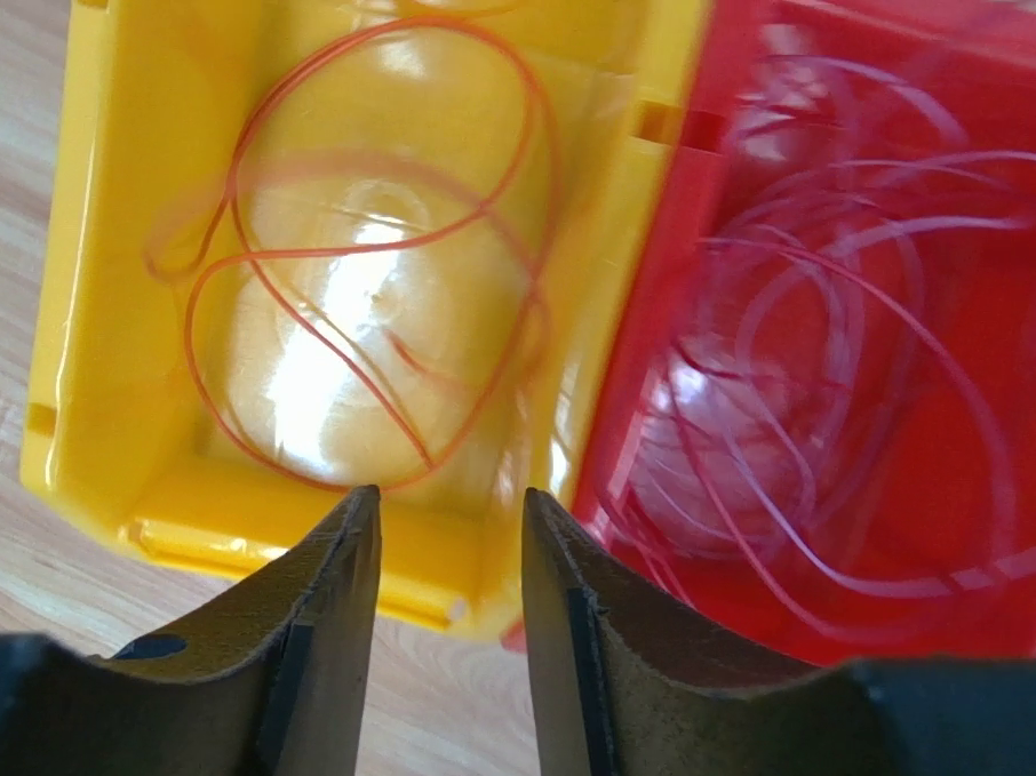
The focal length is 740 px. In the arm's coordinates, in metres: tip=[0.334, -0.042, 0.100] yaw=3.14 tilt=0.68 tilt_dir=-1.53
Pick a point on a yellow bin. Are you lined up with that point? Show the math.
Yellow bin: at (176, 61)
Spot straight below the gripper: (461, 423)
Error right in the image ≈ -0.065 m
Error up in the image ≈ 0.095 m
Image right, in the arm's axes = (cos(yaw), sin(yaw)) = (cos(3.14), sin(3.14)) = (-1.000, 0.002)
Image up, in the arm's axes = (-sin(yaw), cos(yaw)) = (-0.002, -1.000)
Move = error right × image right + error up × image up = -0.065 × (-1.000, 0.002) + 0.095 × (-0.002, -1.000) = (0.065, -0.095) m
New position = tip + move = (0.334, -0.042) + (0.065, -0.095) = (0.399, -0.137) m
Distance to move = √(0.065² + (-0.095)²) = 0.115 m
Lined up (within 0.02 m)? 0.115 ≥ 0.02, so no
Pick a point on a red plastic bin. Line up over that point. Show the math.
Red plastic bin: at (1020, 81)
Spot straight below the gripper: (461, 423)
Error right in the image ≈ 0.109 m
Error up in the image ≈ 0.085 m
Image right, in the arm's axes = (cos(yaw), sin(yaw)) = (cos(3.14), sin(3.14)) = (-1.000, 0.002)
Image up, in the arm's axes = (-sin(yaw), cos(yaw)) = (-0.002, -1.000)
Move = error right × image right + error up × image up = 0.109 × (-1.000, 0.002) + 0.085 × (-0.002, -1.000) = (-0.109, -0.085) m
New position = tip + move = (0.334, -0.042) + (-0.109, -0.085) = (0.225, -0.127) m
Distance to move = √((-0.109)² + (-0.085)²) = 0.138 m
Lined up before the move (within 0.02 m)? 0.138 ≥ 0.02, so no
